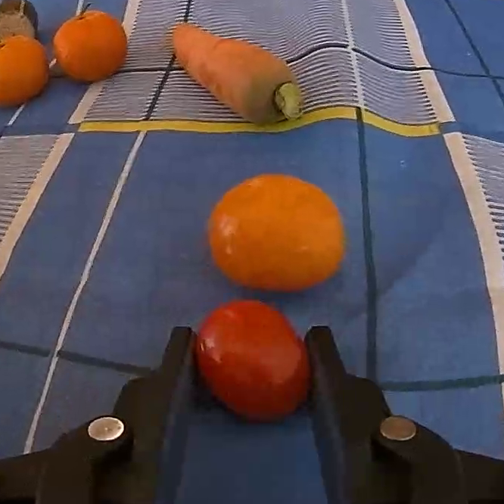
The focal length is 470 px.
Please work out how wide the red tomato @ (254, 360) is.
0.025 m

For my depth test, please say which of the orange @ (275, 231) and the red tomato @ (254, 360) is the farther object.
the orange

